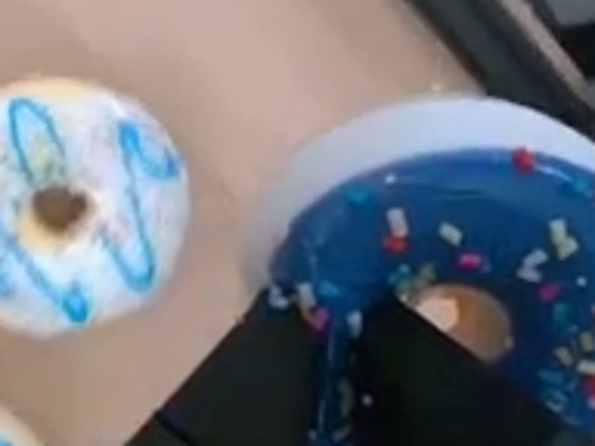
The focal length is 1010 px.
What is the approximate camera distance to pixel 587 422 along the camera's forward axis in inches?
4.86

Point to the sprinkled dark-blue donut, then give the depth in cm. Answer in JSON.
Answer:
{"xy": [488, 286], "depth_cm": 11.3}

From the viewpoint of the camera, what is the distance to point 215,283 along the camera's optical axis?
36.2 cm

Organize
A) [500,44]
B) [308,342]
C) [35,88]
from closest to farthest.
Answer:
1. [308,342]
2. [35,88]
3. [500,44]

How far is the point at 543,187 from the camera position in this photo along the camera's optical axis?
0.108 m

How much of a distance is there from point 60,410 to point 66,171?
87 mm

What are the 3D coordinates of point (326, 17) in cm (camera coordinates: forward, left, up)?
(36.9, -1.0, 7.6)

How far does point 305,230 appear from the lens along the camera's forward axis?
10.8 centimetres

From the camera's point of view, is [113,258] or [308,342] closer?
[308,342]

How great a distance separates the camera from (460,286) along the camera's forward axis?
0.114m

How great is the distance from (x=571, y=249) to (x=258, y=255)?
34mm

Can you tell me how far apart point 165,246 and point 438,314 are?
21.8 centimetres

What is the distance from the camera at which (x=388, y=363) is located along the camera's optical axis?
9.1cm

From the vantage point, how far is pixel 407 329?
0.096m

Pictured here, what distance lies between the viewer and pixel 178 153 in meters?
0.330

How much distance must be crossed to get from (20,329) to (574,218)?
240 millimetres

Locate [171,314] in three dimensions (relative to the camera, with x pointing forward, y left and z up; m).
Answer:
(0.357, 0.045, -0.032)

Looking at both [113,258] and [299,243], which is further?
[113,258]
